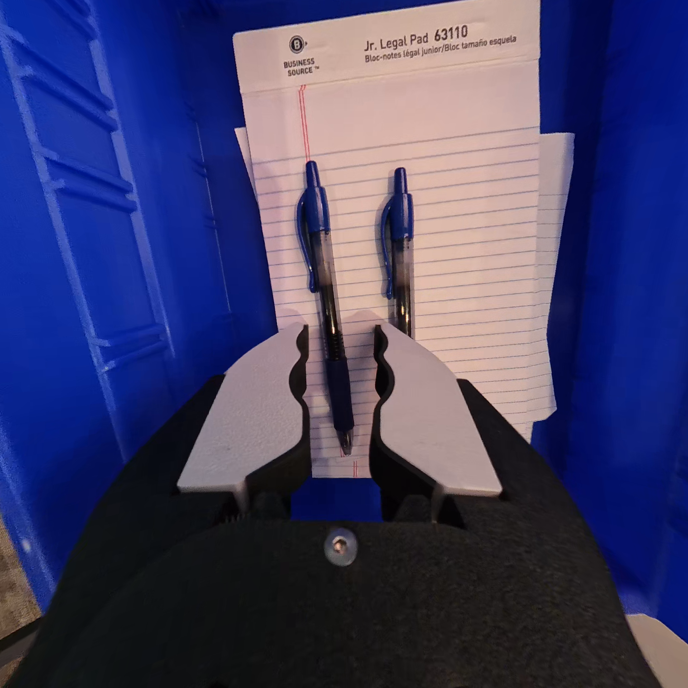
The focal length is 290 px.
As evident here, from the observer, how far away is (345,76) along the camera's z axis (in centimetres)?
12.6

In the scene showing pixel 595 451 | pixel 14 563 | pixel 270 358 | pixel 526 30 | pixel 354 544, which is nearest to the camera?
pixel 354 544

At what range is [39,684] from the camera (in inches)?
1.51

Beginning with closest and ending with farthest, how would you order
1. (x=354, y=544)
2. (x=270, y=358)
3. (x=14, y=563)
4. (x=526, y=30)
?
(x=354, y=544)
(x=270, y=358)
(x=526, y=30)
(x=14, y=563)

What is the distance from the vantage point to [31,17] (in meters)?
0.068

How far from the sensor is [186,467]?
0.065 metres

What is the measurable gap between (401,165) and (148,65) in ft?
0.339

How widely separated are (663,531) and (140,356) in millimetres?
218

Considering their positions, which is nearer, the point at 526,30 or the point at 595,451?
the point at 526,30

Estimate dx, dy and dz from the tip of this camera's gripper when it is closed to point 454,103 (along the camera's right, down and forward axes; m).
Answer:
(0.050, -0.100, -0.015)

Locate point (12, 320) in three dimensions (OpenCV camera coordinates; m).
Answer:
(-0.071, -0.005, 0.062)

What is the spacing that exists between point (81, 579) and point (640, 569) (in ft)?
0.690

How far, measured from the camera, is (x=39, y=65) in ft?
0.228

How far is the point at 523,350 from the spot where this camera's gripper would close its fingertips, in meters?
0.097

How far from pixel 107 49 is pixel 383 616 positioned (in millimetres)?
157

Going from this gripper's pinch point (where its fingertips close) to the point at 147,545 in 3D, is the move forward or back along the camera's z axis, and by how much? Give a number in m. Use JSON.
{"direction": "back", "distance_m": 0.092}

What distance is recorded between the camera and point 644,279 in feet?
0.393

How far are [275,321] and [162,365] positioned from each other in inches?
2.39

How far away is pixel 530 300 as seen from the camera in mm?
148

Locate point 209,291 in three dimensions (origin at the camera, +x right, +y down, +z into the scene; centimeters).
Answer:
(-6.2, -2.4, 13.4)

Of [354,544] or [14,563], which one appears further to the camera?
[14,563]

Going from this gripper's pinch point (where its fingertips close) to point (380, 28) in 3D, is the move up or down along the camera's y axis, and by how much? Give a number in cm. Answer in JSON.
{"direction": "up", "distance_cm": 12.6}

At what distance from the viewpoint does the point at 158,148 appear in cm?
10.7

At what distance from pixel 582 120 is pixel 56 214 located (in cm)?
20.1

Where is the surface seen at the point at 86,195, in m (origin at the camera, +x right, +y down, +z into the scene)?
(-0.070, -0.040, 0.078)

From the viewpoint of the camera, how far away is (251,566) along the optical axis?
0.047 metres

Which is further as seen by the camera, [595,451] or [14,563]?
[14,563]
